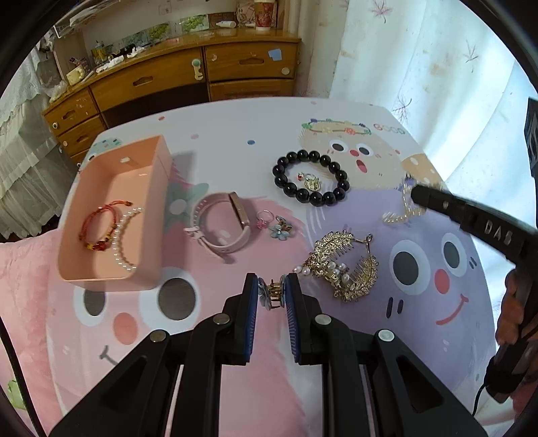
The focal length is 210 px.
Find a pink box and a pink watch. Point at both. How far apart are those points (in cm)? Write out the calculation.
Pink box: at (133, 172), depth ~ 24.4 cm
Pink watch: at (195, 232), depth ~ 18.9 cm
Difference across the image ~ 14.9 cm
Depth difference = 24.4 - 18.9 = 5.5 cm
Total distance = sqrt(difference across the image**2 + depth difference**2) = sqrt(14.9**2 + 5.5**2) = 15.9 cm
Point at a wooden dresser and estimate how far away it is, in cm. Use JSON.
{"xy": [236, 63], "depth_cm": 56.3}
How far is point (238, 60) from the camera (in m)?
0.557
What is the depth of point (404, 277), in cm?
19.1
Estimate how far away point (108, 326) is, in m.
0.152
